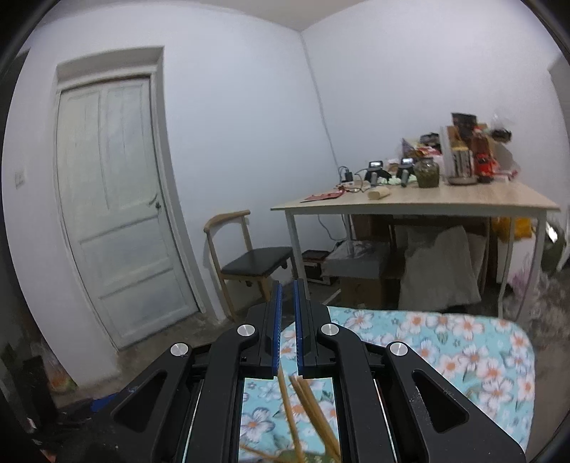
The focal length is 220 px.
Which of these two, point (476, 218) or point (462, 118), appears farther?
point (476, 218)

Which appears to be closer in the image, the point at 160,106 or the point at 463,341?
the point at 463,341

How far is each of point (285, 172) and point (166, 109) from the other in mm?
1072

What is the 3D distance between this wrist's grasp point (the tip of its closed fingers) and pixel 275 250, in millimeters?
1291

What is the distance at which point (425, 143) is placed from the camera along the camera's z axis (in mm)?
1324

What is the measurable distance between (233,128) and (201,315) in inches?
56.09

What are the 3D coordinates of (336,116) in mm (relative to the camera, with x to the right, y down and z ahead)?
(470, -1229, 2015)

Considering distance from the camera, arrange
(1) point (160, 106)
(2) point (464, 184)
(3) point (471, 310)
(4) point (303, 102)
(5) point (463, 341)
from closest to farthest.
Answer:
1. (5) point (463, 341)
2. (2) point (464, 184)
3. (3) point (471, 310)
4. (1) point (160, 106)
5. (4) point (303, 102)

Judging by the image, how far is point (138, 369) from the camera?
89.8 centimetres

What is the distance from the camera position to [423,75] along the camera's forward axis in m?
1.246

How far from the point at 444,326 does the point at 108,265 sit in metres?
1.683

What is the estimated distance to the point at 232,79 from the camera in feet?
4.467

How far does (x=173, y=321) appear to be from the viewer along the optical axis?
1.404 meters

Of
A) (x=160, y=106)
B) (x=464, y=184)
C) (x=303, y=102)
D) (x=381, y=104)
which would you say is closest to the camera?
(x=464, y=184)

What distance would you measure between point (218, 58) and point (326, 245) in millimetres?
1974

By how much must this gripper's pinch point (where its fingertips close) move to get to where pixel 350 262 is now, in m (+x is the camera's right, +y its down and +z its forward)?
(0.294, 0.106, 0.943)

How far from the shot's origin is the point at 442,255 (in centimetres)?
98.3

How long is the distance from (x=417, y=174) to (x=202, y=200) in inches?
48.28

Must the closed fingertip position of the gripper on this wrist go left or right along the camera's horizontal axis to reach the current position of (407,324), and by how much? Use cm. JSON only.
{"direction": "right", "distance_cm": 24.1}

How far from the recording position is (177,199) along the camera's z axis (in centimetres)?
122.7

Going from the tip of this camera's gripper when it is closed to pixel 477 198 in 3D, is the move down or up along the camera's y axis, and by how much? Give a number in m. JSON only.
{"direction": "up", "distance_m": 0.147}

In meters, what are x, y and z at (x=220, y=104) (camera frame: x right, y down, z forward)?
(-0.513, -0.936, 1.326)

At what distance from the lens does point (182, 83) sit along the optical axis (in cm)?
110.2

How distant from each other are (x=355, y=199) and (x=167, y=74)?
1451 millimetres

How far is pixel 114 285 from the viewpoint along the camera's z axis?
1.095m

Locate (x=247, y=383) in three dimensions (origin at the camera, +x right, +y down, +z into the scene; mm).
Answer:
(-83, 283, 340)

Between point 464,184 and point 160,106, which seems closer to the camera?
point 464,184
